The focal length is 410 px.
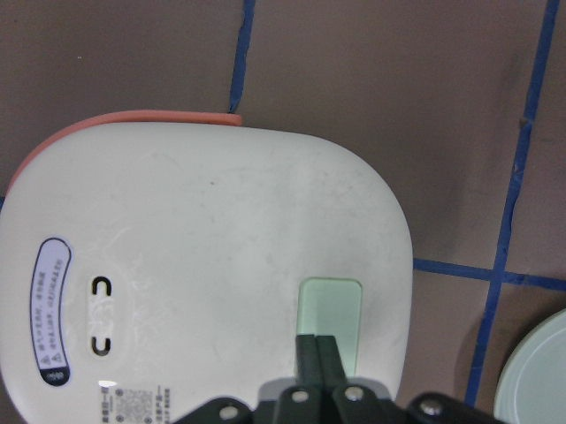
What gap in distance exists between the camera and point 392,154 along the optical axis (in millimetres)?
343

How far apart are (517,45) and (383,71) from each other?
0.111m

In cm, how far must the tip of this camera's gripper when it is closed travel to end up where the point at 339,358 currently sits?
2.4

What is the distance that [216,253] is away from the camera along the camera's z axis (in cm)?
16.4

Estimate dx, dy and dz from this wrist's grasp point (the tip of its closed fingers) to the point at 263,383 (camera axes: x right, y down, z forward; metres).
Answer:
(-0.021, 0.013, 0.010)

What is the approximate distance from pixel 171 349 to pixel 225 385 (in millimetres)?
27

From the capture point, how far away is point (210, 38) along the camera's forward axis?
0.335 m

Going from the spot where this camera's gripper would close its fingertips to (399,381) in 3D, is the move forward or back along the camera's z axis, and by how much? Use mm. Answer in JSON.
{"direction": "forward", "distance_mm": 22}

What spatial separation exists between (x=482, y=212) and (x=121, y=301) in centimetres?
29.6

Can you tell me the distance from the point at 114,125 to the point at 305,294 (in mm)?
107

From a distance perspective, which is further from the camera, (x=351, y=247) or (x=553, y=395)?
(x=553, y=395)

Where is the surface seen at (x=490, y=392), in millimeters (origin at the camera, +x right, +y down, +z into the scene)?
(180, 164, 363)

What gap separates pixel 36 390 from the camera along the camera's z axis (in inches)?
6.75

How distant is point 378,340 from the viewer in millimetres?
172

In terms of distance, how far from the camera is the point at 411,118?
339mm

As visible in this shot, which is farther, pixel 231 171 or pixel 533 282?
pixel 533 282

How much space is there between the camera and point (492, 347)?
35.8 centimetres

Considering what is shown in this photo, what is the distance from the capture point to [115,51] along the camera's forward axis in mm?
338

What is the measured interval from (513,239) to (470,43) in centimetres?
16.8

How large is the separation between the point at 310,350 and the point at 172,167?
8.8cm

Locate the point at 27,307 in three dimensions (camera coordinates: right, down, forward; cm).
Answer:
(-10.7, 4.1, 16.7)

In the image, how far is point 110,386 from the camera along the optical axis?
0.556ft

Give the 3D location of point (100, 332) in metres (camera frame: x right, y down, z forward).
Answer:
(-0.077, 0.051, 0.167)

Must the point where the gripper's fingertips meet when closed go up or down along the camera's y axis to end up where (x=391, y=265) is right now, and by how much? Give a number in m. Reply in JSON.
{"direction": "up", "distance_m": 0.037}

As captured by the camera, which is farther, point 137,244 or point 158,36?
point 158,36
